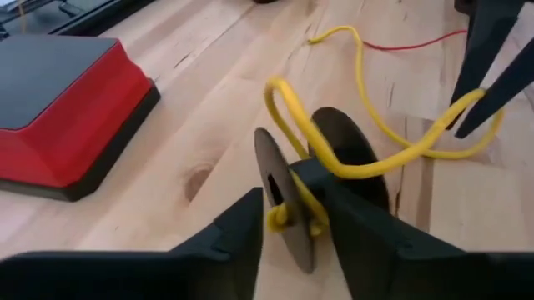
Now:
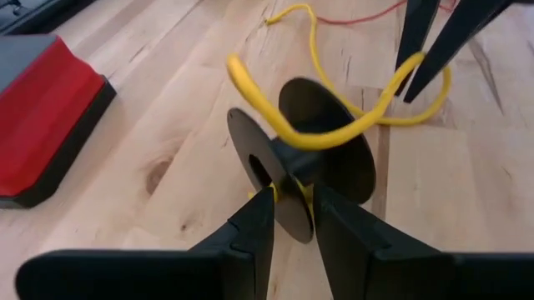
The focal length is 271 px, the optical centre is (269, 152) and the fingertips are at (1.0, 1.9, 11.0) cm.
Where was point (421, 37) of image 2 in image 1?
[483, 73]
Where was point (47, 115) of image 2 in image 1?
[98, 115]
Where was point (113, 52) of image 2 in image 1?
[159, 57]
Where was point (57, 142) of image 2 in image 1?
[104, 140]
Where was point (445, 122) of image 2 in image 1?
[492, 160]
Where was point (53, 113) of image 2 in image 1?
[104, 114]
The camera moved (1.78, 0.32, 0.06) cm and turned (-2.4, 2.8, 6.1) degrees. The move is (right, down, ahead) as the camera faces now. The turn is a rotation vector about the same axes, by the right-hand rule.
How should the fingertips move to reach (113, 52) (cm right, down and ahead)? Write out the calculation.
Match in image 1: (159, 57)
Lens distortion: small
Corrected for the turn = (159, 57) rotated by (2.4, -2.8, -6.1) degrees = (131, 55)
Parallax in x = 131 - 113 = 18 px
Pixels from centre = 131 - 269 = -138 px
Depth = (focal length · move right - pixels from centre · move ahead) / parallax = (271 · 1.78 - (-138) · 0.06) / 18 = (482.38 - (-8.28)) / 18 = 490.66 / 18 = 27.3 cm
Right of the camera ≈ -15.9 cm
Down from the camera ≈ -10.2 cm
From the fingertips = (right, down, depth) - fingertips = (-15.9, -10.2, 27.3) - (1.0, 1.9, 11.0) = (-16.9, -12.1, 16.3) cm
Between the fingers? no
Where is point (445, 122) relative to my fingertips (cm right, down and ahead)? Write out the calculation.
Match in image 1: (492, 160)
Lens distortion: small
Corrected for the turn = (492, 160) rotated by (2.4, -2.8, -6.1) degrees = (470, 126)
Parallax in x = 470 - 445 = 25 px
Pixels from centre = 470 - 269 = 201 px
Depth = (focal length · move right - pixels from centre · move ahead) / parallax = (271 · 1.78 - 201 · 0.06) / 25 = (482.38 - 12.06) / 25 = 470.32 / 25 = 18.8 cm
Right of the camera = (x - centre x) · depth / focal length = (445 - 269) · 18.8 / 271 = 12.2 cm
Down from the camera = (y - centre y) · depth / focal length = (122 - 152) · 18.8 / 271 = -2.1 cm
From the fingertips = (right, down, depth) - fingertips = (12.2, -2.1, 18.8) - (1.0, 1.9, 11.0) = (11.2, -4.0, 7.8) cm
Between the fingers? no
